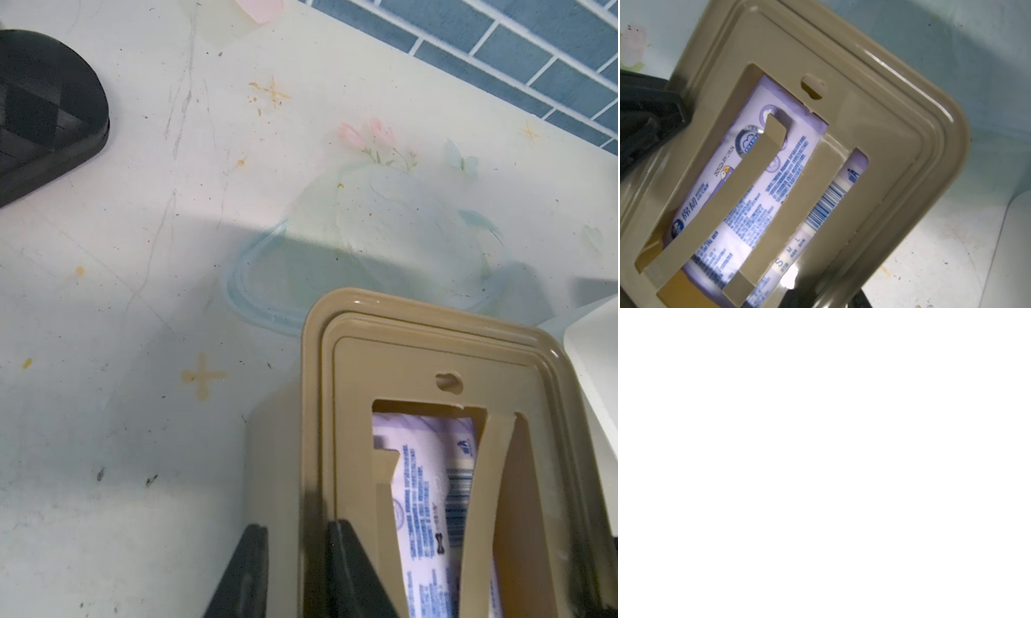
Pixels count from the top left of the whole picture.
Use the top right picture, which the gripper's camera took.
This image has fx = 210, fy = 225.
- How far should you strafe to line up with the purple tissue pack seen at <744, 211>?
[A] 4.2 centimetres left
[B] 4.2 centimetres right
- A
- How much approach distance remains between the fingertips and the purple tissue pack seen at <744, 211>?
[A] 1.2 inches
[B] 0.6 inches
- A
